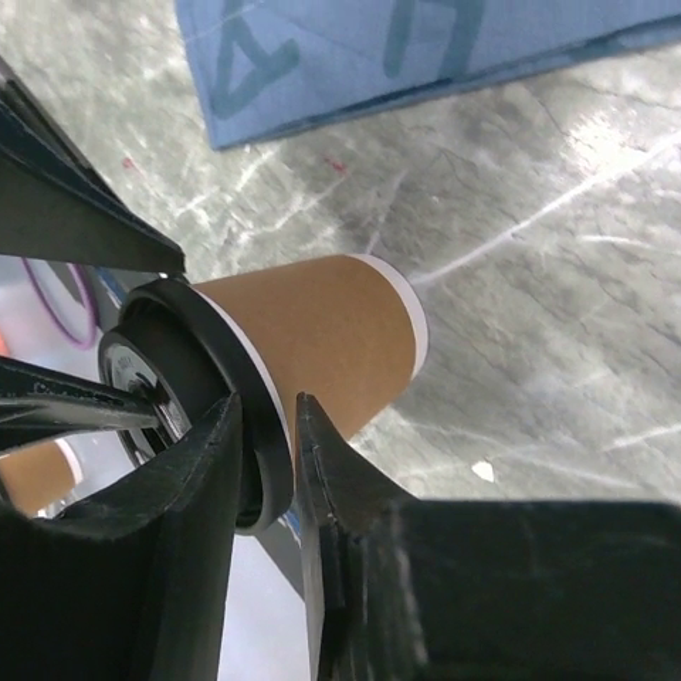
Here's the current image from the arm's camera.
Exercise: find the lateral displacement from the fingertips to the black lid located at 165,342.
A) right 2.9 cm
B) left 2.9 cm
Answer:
B
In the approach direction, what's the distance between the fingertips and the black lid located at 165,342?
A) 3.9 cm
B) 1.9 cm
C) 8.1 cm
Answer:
B
